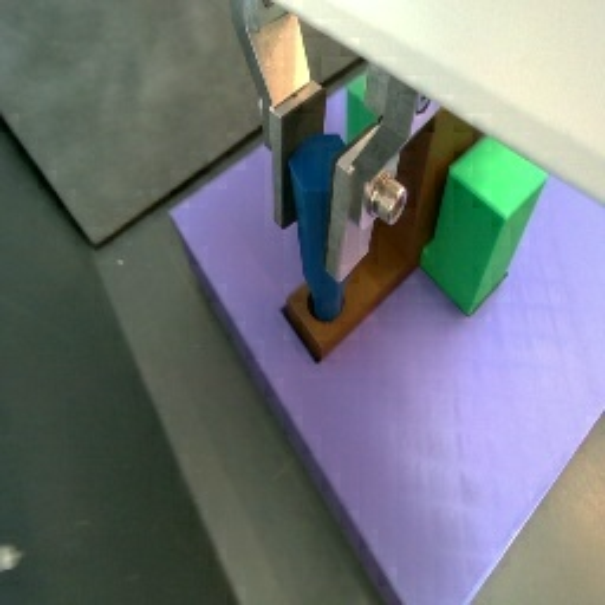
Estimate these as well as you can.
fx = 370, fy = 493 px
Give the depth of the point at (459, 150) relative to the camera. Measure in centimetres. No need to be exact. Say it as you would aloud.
seventeen centimetres

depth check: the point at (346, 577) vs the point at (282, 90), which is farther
the point at (346, 577)

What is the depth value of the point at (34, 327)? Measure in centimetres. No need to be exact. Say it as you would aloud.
eighteen centimetres

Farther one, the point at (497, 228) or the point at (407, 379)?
the point at (407, 379)

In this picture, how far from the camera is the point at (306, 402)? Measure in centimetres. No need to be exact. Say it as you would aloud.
eighteen centimetres

